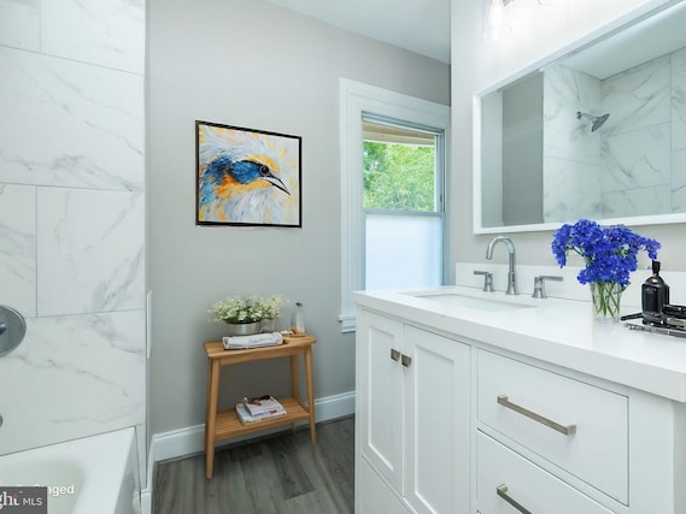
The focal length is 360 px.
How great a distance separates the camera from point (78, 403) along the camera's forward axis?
1278 mm

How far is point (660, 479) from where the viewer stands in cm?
53

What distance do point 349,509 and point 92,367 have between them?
118 cm

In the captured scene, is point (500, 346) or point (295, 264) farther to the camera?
point (295, 264)

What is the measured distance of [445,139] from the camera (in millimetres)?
2772

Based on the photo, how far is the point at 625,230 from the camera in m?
0.84

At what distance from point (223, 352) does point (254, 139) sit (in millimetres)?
1202

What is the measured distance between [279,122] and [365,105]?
64 centimetres

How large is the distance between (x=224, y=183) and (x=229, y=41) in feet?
2.69

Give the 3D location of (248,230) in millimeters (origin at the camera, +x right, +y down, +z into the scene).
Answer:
(-547, -155, 2091)

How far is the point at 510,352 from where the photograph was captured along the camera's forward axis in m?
0.78

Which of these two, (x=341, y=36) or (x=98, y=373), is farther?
(x=341, y=36)

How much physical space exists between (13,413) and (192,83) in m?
1.66

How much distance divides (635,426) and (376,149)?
2.24m

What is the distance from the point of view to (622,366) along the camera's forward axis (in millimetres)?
566

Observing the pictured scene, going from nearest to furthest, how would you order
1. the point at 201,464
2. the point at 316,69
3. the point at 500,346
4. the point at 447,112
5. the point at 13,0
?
the point at 500,346 < the point at 13,0 < the point at 201,464 < the point at 316,69 < the point at 447,112

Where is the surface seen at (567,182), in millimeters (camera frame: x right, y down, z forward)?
(837, -279, 1313)

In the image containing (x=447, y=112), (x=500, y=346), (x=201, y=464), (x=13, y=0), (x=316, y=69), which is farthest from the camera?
(x=447, y=112)

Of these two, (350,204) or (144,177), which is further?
(350,204)

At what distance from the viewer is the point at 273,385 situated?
2185 millimetres

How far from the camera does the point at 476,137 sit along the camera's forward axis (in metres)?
1.67

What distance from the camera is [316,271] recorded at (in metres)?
2.29

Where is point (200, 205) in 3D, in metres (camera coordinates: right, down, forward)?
(-0.78, -0.28, 1.96)
